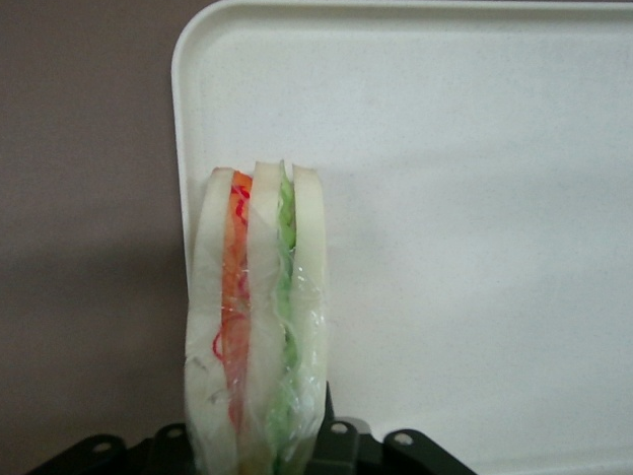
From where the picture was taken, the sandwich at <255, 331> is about 12 cm away.
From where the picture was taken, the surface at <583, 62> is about 22 cm away.
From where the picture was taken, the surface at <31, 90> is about 19 cm away.
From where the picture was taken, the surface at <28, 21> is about 19 cm away.
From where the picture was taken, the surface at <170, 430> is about 11 cm away.
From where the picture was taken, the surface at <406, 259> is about 21 cm away.
